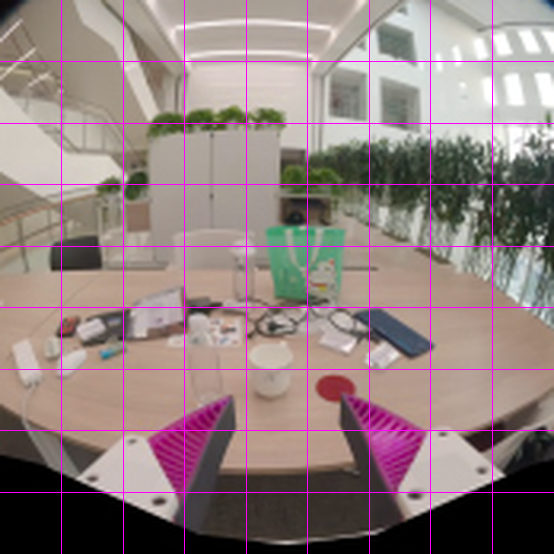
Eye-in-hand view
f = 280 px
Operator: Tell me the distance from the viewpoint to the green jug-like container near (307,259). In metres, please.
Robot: 0.96 m.
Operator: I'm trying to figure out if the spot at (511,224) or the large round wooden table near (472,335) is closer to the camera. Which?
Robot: The large round wooden table near (472,335).
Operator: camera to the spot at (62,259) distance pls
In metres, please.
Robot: 1.53 m.
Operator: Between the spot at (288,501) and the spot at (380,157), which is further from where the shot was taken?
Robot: The spot at (380,157).
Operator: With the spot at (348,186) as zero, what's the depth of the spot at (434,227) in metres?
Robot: -1.93 m.
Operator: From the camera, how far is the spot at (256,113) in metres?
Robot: 2.97 m.
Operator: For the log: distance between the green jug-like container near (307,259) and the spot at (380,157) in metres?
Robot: 3.71 m.
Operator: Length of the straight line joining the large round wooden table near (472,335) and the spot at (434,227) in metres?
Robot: 2.71 m.
